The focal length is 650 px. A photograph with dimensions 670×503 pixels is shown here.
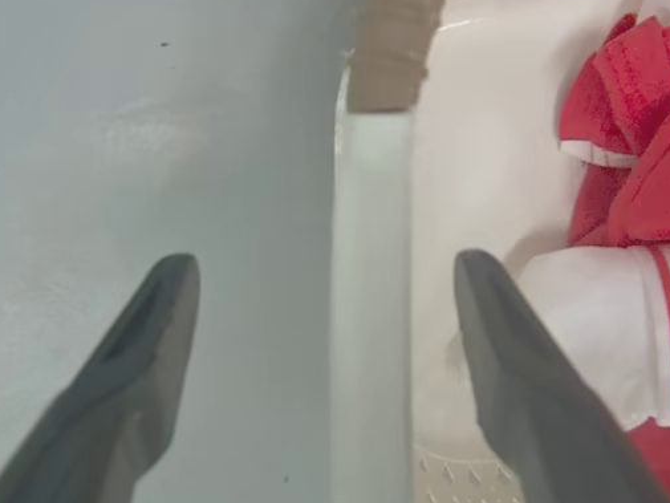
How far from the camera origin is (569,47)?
0.256 metres

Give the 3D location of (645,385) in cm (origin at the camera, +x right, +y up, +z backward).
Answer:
(10.3, -4.4, -21.6)

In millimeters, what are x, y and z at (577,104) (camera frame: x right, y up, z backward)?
(94, 58, -250)

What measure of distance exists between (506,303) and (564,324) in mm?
163

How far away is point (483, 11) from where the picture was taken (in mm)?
249

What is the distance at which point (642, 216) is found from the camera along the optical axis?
22.0cm

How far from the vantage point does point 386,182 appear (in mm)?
101

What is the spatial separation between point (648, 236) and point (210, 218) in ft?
0.499

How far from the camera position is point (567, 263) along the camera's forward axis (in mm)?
244

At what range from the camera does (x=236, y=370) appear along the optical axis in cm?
23.9

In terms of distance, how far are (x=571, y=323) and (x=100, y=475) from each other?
0.201m

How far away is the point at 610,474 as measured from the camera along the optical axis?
0.065 meters

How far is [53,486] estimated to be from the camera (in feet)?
0.220

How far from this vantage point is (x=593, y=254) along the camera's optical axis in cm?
24.1

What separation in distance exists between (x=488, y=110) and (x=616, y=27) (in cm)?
5.8

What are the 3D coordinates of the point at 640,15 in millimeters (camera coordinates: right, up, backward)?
(117, 90, -243)
